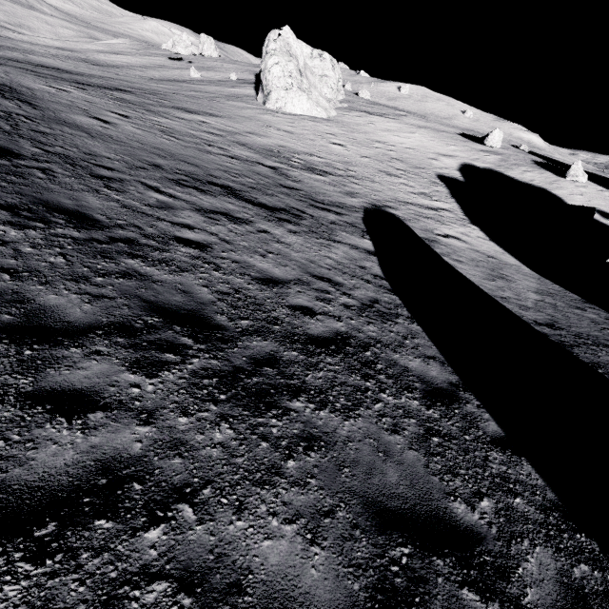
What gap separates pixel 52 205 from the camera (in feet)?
21.0

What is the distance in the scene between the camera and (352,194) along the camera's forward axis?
698 inches

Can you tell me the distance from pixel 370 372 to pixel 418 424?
1.10m

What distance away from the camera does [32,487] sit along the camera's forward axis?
233 cm

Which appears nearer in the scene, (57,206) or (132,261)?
(132,261)

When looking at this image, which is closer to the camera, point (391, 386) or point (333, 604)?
point (333, 604)

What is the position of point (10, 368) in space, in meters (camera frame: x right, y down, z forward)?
(-2.97, 0.65, 3.08)

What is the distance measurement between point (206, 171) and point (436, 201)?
1628cm

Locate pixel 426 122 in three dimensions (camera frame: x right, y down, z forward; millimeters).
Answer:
(16866, -25134, 42000)

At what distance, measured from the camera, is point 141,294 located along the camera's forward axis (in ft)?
16.1

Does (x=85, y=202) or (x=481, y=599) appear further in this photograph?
(x=85, y=202)

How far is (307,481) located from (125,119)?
1990cm

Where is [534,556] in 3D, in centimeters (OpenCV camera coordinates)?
(242, 265, 321)

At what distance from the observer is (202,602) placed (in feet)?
6.86

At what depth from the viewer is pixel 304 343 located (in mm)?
5352

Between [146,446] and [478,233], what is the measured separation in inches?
817

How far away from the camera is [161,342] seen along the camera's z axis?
4.15 meters

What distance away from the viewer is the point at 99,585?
6.57ft

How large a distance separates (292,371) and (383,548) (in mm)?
2332

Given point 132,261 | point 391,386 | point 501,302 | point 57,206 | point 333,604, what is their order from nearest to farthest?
point 333,604 → point 391,386 → point 132,261 → point 57,206 → point 501,302

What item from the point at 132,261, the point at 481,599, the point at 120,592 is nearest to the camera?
the point at 120,592

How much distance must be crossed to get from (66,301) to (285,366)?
3.18 metres

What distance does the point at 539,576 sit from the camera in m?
3.04
